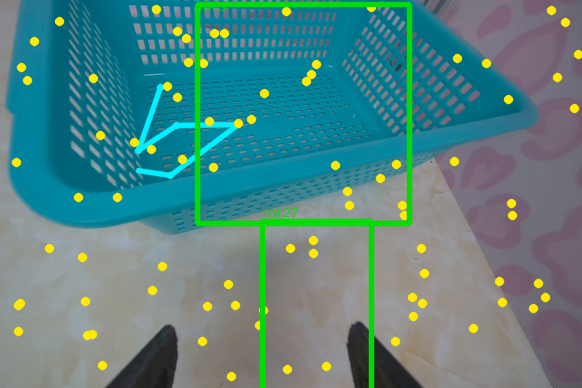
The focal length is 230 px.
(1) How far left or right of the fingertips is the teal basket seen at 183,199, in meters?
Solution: left by 0.030
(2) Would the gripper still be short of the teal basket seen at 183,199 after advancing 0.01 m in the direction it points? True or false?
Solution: True
